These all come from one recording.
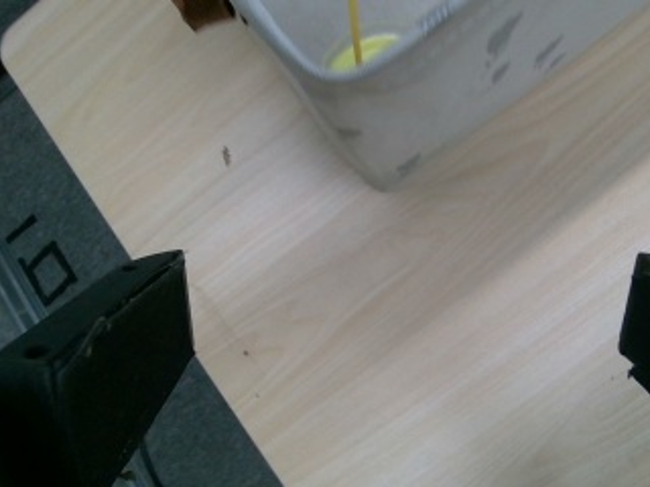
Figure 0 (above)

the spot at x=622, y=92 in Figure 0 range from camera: 284 millimetres
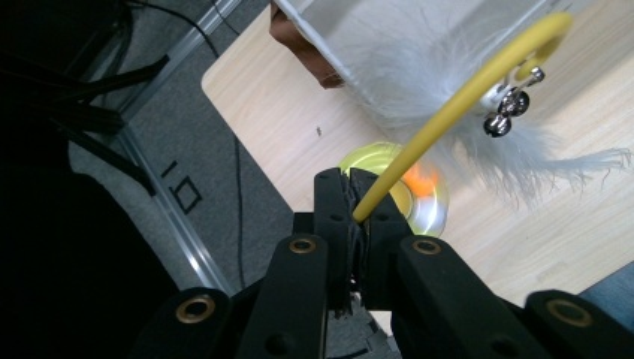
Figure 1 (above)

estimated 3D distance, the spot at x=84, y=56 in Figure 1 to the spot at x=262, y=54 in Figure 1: 1309 millimetres
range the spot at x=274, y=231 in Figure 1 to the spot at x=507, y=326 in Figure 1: 1185 millimetres
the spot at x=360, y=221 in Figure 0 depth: 323 millimetres
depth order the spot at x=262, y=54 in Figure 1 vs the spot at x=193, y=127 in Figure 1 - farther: the spot at x=193, y=127 in Figure 1
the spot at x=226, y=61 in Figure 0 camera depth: 357 millimetres
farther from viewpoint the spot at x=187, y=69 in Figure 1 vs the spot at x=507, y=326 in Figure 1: the spot at x=187, y=69 in Figure 1
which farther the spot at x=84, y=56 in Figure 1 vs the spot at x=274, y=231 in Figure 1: the spot at x=84, y=56 in Figure 1
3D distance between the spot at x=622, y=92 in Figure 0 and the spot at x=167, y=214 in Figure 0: 347 millimetres
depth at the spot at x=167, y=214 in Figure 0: 361 millimetres
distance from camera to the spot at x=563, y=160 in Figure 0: 291 millimetres
